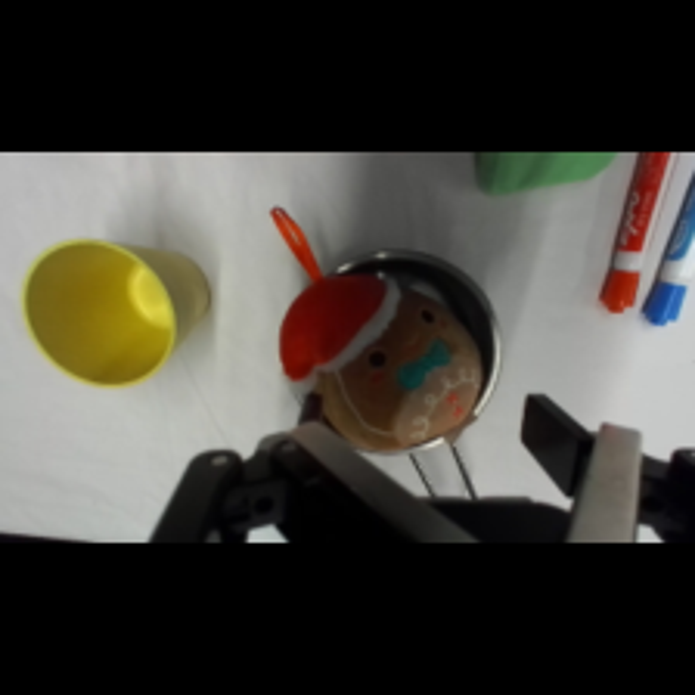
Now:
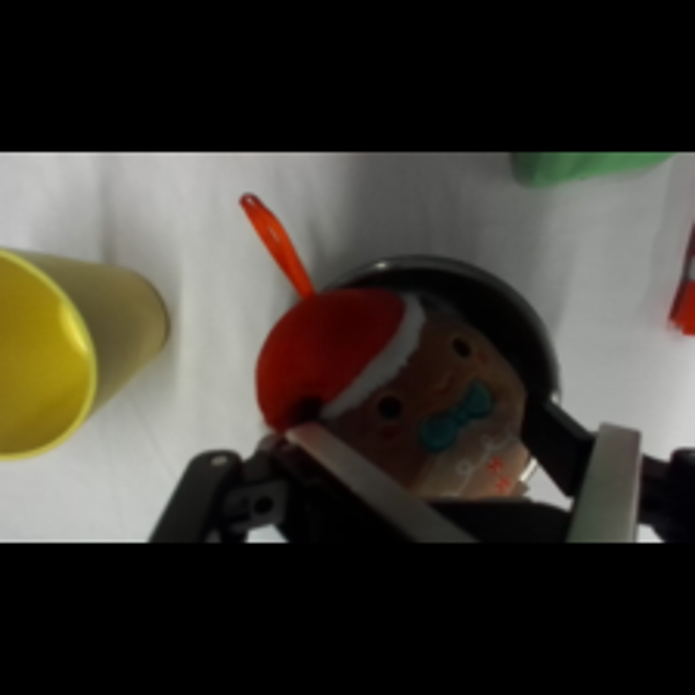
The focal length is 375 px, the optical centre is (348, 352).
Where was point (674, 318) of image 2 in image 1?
[602, 299]
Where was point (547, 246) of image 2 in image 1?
[504, 241]
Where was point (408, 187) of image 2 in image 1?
[396, 194]
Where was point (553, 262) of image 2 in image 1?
[508, 253]
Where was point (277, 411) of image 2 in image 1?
[297, 359]
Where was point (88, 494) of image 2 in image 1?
[145, 428]
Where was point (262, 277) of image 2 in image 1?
[282, 262]
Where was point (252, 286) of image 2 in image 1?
[275, 269]
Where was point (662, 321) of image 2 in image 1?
[593, 302]
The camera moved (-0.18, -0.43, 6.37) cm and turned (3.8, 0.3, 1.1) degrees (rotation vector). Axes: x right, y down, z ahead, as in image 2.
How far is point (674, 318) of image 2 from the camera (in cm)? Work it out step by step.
In image 1: (602, 299)
Lens distortion: small
Corrected for the turn = (602, 299) rotated by (-3.8, -0.3, -1.1) degrees = (596, 320)
Shift in x = 596 - 674 = -78 px
Pixels from centre = 596 - 348 = 248 px
Depth = (focal length · move right - pixels from centre · move ahead) / shift = (375 · (-0.18) - 248 · 6.37) / (-78) = (-67.5 - 1579.76) / (-78) = -1647.26 / (-78) = 21.1 cm
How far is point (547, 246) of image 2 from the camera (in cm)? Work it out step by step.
In image 1: (504, 241)
Lens distortion: small
Corrected for the turn = (504, 241) rotated by (-3.8, -0.3, -1.1) degrees = (497, 265)
Shift in x = 497 - 547 = -50 px
Pixels from centre = 497 - 348 = 149 px
Depth = (focal length · move right - pixels from centre · move ahead) / shift = (375 · (-0.18) - 149 · 6.37) / (-50) = (-67.5 - 949.13) / (-50) = -1016.63 / (-50) = 20.3 cm
